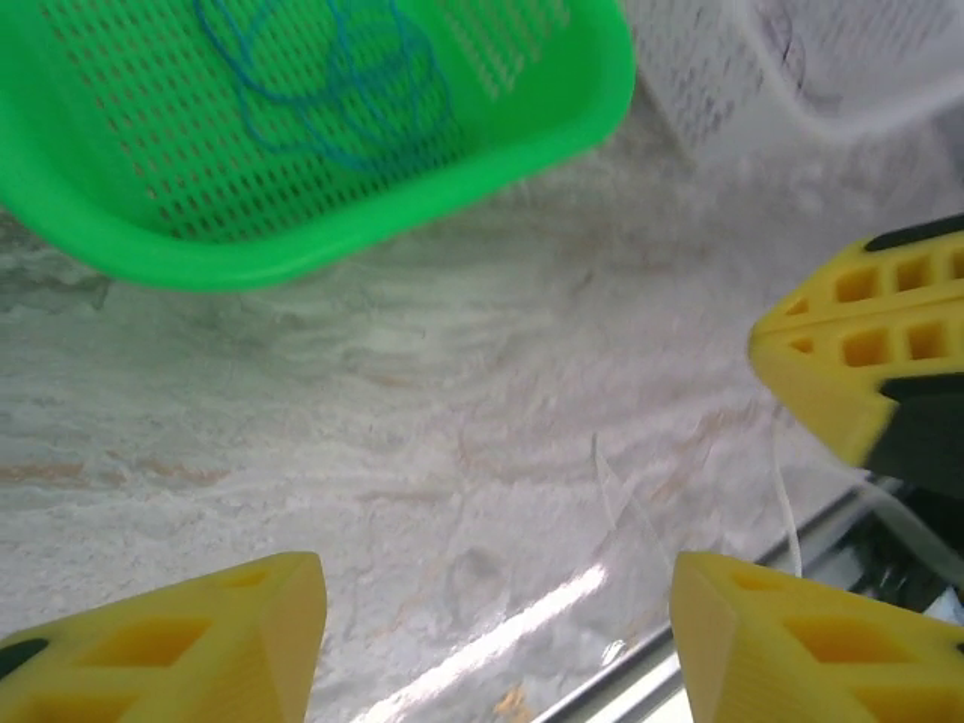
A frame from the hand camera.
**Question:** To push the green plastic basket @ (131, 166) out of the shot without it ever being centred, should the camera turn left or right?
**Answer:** right

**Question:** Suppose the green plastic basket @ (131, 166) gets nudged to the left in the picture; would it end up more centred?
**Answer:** no

